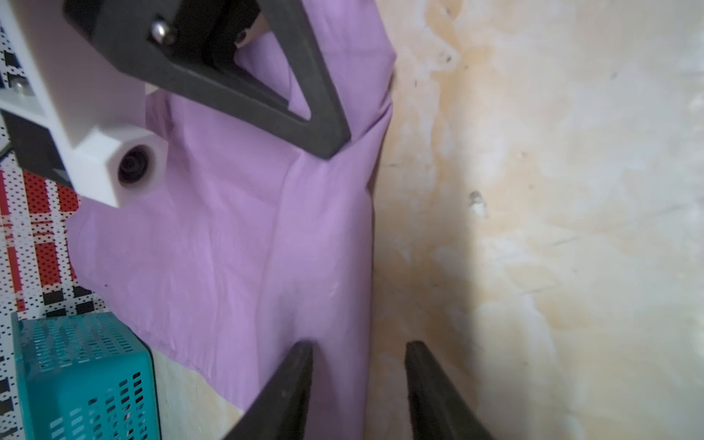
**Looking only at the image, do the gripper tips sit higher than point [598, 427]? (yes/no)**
Yes.

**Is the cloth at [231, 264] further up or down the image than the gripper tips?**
Up.

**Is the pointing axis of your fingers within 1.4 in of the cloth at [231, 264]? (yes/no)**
No.

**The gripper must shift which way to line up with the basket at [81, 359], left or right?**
Left.

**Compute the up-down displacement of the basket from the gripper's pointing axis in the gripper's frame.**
7.2 in down.

